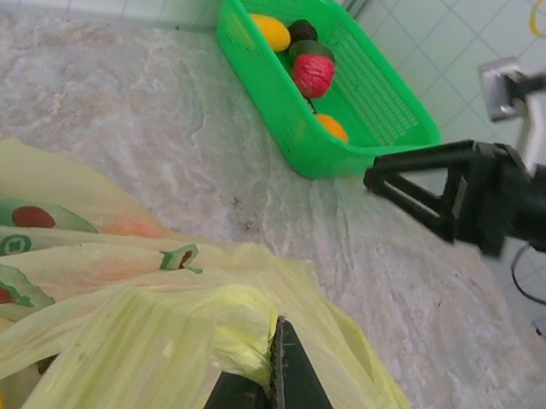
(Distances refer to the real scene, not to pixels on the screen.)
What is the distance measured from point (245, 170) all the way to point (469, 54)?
0.462m

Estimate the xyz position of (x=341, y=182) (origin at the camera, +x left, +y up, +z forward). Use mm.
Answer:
(-97, 31, 639)

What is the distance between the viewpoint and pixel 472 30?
739 mm

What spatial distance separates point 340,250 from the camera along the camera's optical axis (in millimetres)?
554

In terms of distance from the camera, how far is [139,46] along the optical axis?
0.598 metres

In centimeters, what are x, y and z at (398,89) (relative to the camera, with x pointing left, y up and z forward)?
(-19.7, 18.1, 70.3)

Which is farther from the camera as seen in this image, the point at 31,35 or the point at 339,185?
the point at 339,185

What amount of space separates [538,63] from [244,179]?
0.493 metres

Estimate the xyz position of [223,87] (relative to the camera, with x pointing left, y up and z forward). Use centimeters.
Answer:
(7.0, 16.9, 63.6)

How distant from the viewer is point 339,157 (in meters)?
0.545

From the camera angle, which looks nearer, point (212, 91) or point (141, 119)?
point (141, 119)

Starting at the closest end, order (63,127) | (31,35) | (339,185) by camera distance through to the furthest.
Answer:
(63,127)
(31,35)
(339,185)

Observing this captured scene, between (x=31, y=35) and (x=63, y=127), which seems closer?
(x=63, y=127)

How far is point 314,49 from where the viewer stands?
2.325 feet

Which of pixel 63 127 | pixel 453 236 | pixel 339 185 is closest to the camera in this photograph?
pixel 453 236

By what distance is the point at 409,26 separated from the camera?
2.676 ft

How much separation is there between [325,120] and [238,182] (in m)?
0.147

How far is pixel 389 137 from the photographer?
0.713 metres

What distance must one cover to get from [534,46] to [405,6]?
24.1 cm

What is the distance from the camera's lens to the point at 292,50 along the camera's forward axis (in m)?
0.733

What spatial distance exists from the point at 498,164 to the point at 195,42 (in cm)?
50.8

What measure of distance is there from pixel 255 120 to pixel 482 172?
0.381 meters

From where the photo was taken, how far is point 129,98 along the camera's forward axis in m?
0.529
